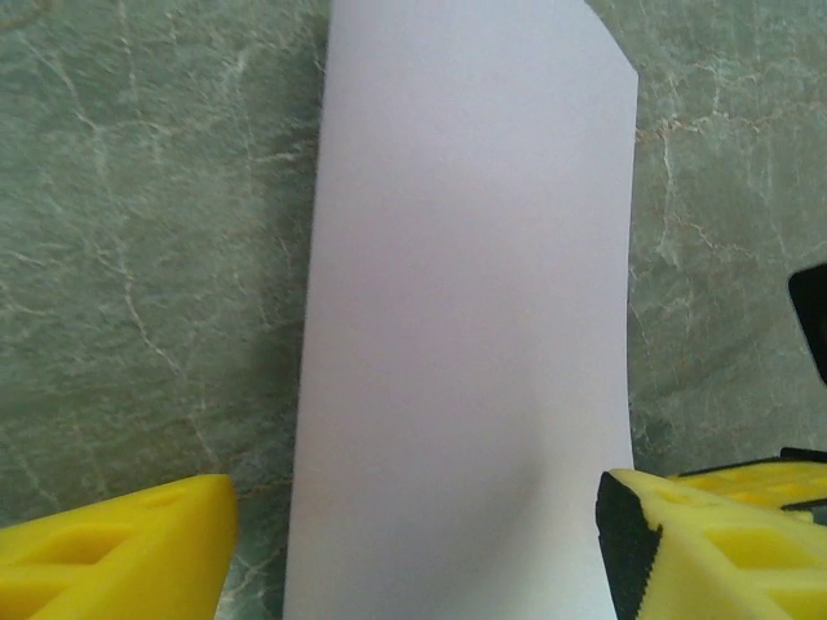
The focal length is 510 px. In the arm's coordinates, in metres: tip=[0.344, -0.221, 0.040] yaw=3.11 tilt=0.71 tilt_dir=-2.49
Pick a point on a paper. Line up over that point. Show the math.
Paper: at (463, 416)
Where the gripper would land: (368, 472)
Error right in the image ~ 0.025 m
Error up in the image ~ 0.009 m
Image right, in the arm's axes = (cos(yaw), sin(yaw)) = (cos(3.11), sin(3.11)) = (-1.000, 0.032)
Image up, in the arm's axes = (-sin(yaw), cos(yaw)) = (-0.032, -1.000)
Move = error right * image right + error up * image up = 0.025 * (-1.000, 0.032) + 0.009 * (-0.032, -1.000) = (-0.025, -0.008) m
Goal = tip + move = (0.344, -0.221) + (-0.025, -0.008) = (0.319, -0.229) m
Length of the move = sqrt((-0.025)**2 + (-0.008)**2) = 0.026 m
Lined up to begin with (within 0.02 m)? 0.026 >= 0.02, so no
